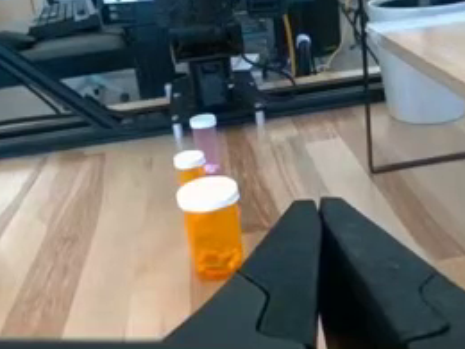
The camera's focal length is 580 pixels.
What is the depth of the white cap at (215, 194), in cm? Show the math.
Real size ≈ 4.7 cm
Edges: (177, 194), (238, 194)
Size in the image = 238 - 177 = 61 px
Depth = focal length * real size / size in the image = 580 * 4.7 / 61 = 44.7 cm
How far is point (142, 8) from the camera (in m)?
0.582
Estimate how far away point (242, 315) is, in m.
0.063
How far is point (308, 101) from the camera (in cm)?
77.8
